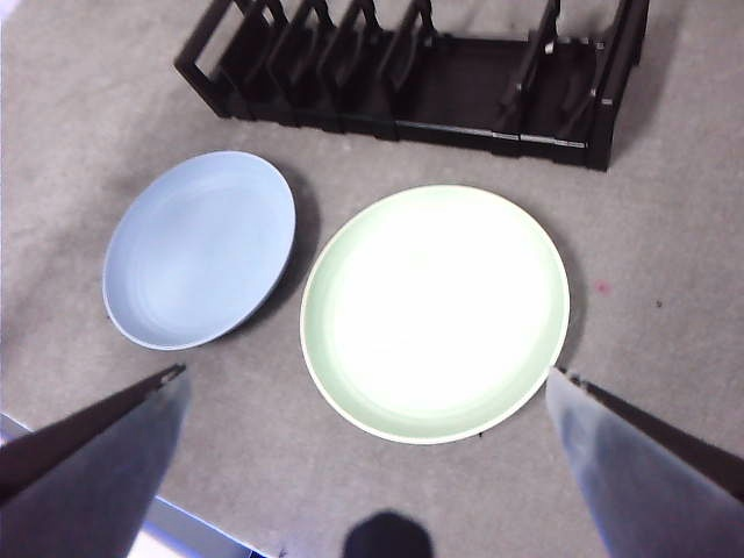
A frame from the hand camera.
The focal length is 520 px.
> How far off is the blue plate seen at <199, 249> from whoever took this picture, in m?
0.498 meters.
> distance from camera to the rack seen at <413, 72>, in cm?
49.3 centimeters.
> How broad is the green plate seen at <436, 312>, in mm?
201 millimeters.
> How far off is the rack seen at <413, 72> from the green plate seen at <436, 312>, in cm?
23.7 centimeters.
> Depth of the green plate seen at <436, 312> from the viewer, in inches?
15.9 inches.
